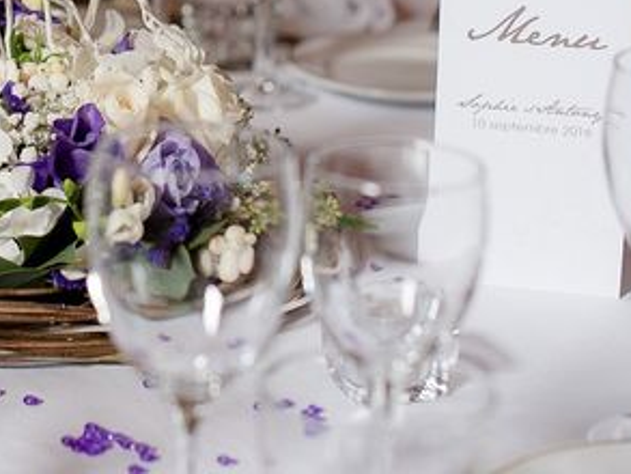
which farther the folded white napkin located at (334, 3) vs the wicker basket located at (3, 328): The folded white napkin.
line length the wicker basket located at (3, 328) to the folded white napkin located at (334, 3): 27.0 in.
